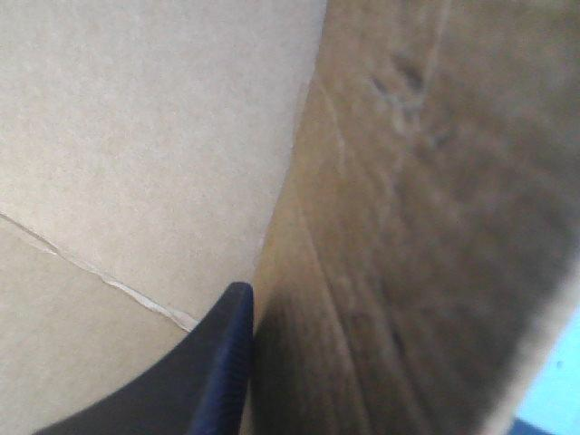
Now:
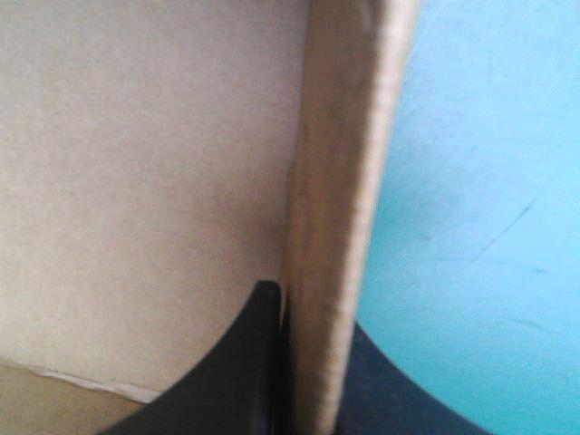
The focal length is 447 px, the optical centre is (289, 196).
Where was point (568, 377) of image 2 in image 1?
out of view
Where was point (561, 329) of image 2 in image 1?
out of view
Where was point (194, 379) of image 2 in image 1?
on the gripper
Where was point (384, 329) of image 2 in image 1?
out of view
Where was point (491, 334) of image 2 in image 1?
out of view
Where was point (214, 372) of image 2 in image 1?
on the gripper
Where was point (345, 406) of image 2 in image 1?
on the gripper
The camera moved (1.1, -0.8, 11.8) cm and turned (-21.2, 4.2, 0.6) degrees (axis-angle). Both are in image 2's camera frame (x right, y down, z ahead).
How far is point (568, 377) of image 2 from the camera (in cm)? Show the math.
In image 1: out of view, so can't triangulate
Depth ~ 18.4 cm
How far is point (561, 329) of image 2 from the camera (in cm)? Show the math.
In image 1: out of view, so can't triangulate
Depth ~ 18.0 cm
